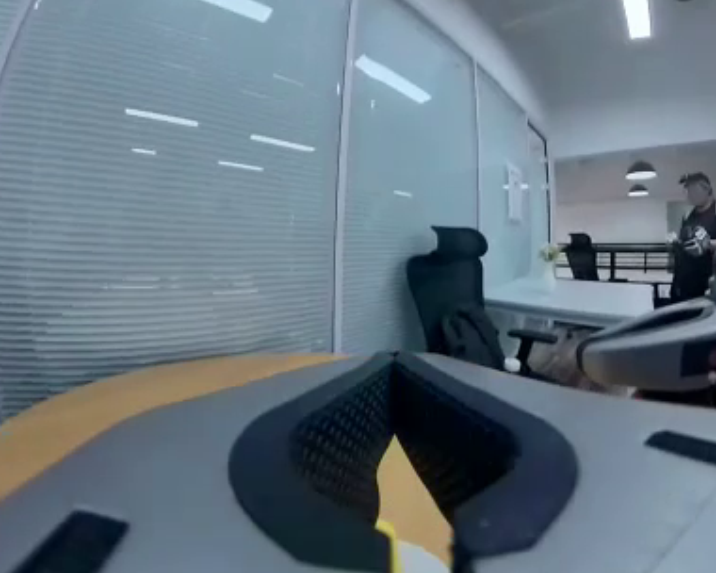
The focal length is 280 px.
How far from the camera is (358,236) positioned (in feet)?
3.620

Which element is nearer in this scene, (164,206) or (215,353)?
(164,206)

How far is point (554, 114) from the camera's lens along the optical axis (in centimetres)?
272.8

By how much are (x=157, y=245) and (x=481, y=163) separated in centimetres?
182.7

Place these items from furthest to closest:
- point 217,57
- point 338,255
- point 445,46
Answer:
point 445,46 > point 338,255 > point 217,57

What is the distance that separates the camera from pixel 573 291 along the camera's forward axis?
1537 mm

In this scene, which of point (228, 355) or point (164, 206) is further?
point (228, 355)

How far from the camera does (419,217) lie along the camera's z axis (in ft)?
4.316

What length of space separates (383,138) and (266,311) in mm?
834

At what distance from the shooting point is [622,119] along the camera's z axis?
2151mm

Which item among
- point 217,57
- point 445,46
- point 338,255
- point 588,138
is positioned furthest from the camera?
point 588,138

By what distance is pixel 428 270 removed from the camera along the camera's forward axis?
1.267 metres

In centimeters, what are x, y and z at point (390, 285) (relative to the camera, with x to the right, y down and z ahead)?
(14.4, -0.2, 125.8)

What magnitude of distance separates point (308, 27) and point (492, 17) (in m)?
2.226

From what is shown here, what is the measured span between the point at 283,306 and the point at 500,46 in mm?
2775

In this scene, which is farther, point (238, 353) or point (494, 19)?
point (494, 19)

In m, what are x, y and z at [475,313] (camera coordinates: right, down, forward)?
(0.531, 0.140, 1.252)

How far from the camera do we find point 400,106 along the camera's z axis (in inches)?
44.52

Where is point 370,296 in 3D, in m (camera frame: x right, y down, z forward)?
(0.050, 0.044, 1.188)

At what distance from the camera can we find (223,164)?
0.748 m

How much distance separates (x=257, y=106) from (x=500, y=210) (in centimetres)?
181.5

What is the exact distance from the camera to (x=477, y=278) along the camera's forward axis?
1.432m

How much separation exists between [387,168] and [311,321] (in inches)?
27.39
